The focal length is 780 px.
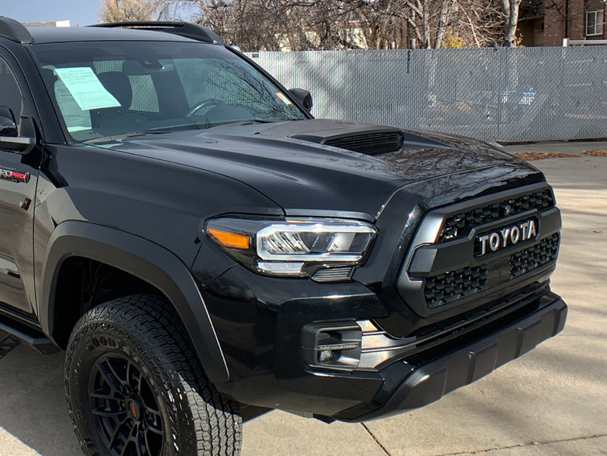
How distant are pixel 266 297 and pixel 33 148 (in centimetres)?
139

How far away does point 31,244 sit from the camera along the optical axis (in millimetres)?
3158

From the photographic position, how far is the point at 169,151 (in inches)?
118

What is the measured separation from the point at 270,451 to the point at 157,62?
1.98m

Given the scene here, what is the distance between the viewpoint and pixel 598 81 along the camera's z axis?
17239mm

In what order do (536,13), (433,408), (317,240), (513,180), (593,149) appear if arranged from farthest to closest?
(536,13) → (593,149) → (433,408) → (513,180) → (317,240)

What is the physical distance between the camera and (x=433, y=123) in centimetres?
1672

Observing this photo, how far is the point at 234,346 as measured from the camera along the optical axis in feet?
8.19

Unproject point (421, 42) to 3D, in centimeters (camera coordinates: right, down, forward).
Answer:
(289, -458, 1961)

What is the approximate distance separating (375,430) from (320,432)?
26cm

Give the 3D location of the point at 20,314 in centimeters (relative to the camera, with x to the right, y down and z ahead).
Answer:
(-130, 40, 345)

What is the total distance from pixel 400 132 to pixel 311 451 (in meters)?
1.48

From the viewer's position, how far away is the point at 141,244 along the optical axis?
2.66 metres

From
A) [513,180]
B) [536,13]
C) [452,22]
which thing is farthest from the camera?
[536,13]

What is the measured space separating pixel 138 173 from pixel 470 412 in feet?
6.50

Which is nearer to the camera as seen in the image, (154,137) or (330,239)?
(330,239)

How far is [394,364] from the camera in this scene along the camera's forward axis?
2.58m

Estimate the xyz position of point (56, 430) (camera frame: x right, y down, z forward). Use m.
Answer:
(-1.15, 0.94, 3.52)

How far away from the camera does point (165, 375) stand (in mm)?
2606

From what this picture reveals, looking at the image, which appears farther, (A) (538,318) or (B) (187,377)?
(A) (538,318)

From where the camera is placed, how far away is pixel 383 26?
67.6 ft

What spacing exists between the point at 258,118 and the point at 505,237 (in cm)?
145

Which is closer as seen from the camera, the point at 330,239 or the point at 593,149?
the point at 330,239
